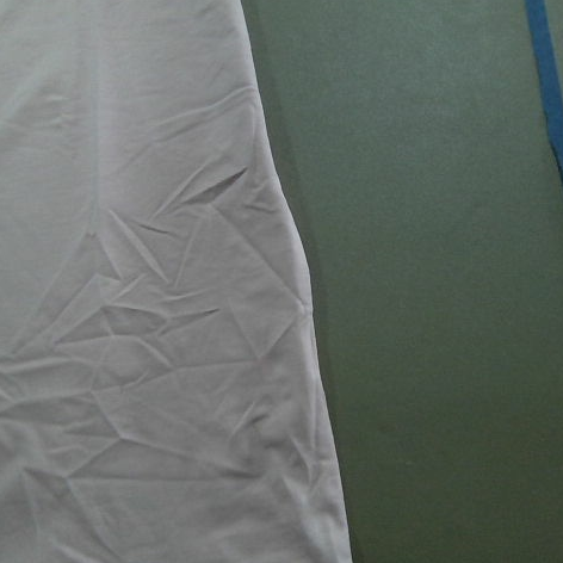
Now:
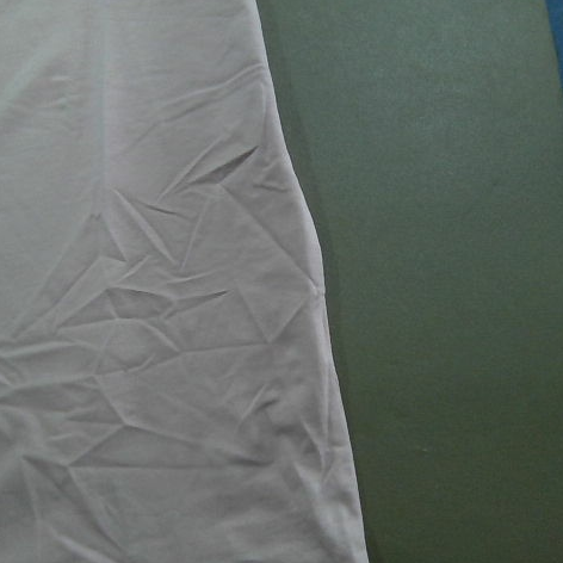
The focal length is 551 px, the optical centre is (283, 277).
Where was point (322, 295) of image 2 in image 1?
[310, 314]
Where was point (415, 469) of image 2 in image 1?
[398, 482]
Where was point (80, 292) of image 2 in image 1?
[77, 310]
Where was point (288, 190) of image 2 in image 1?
[277, 211]
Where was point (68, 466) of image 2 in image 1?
[67, 478]
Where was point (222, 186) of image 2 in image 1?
[213, 206]
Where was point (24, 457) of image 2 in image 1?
[24, 469]
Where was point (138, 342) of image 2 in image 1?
[133, 359]
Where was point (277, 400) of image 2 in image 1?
[266, 415]
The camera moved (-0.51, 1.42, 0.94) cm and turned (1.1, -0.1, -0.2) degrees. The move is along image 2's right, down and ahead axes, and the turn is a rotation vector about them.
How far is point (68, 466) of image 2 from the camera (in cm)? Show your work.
Same point in image 1: (67, 478)
Lens distortion: small
Corrected for the turn = (67, 478) rotated by (-1.1, 0.1, 0.2) degrees = (66, 489)
Shift in y = 489 - 466 = 23 px
Pixels from centre = 489 - 277 = 212 px
Depth = (focal length * move down - pixels from centre * move ahead) / shift = (551 * 1.42 - 212 * 0.94) / 23 = (782.42 - 199.28) / 23 = 583.14 / 23 = 25.4 cm
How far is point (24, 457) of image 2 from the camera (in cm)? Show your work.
Same point in image 1: (24, 469)
Lens distortion: small
Corrected for the turn = (24, 469) rotated by (-1.1, 0.1, 0.2) degrees = (23, 480)
Shift in y = 480 - 457 = 23 px
Pixels from centre = 480 - 277 = 203 px
Depth = (focal length * move down - pixels from centre * move ahead) / shift = (551 * 1.42 - 203 * 0.94) / 23 = (782.42 - 190.82) / 23 = 591.6 / 23 = 25.7 cm
